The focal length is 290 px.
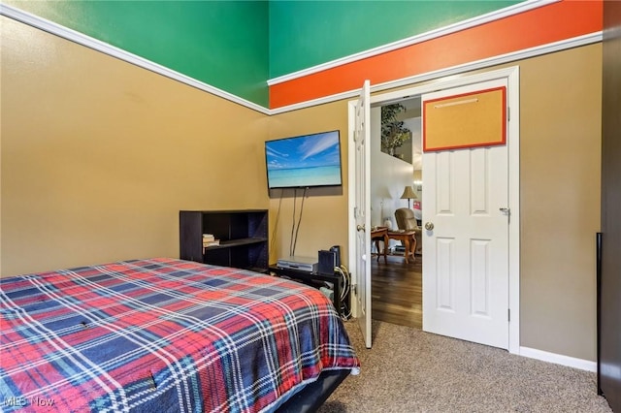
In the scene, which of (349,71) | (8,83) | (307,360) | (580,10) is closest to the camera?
(307,360)

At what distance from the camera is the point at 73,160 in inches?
75.2

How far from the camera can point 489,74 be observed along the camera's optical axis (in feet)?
7.41

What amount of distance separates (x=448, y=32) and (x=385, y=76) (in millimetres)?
588

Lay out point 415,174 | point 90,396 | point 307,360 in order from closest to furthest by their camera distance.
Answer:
point 90,396
point 307,360
point 415,174

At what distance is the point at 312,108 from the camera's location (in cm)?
318

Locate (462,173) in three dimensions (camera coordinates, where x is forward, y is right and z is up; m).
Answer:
(2.40, 1.25, 0.28)

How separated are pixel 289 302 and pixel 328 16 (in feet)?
10.1

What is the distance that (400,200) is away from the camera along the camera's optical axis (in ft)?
24.1

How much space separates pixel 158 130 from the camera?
238 cm

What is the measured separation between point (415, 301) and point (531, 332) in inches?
50.3

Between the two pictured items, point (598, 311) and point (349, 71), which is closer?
point (598, 311)

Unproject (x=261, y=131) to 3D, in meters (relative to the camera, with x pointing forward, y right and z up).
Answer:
(3.40, -0.57, 0.88)

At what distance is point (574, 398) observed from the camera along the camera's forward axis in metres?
1.65

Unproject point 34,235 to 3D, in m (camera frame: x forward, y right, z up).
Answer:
(1.76, -1.67, -0.17)

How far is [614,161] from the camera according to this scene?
150cm

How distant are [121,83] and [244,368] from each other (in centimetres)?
222

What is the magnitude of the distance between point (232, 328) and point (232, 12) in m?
3.20

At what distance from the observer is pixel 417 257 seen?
6016mm

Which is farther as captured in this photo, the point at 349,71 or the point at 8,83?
the point at 349,71

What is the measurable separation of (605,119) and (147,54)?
311 centimetres

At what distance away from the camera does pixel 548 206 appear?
2070 millimetres
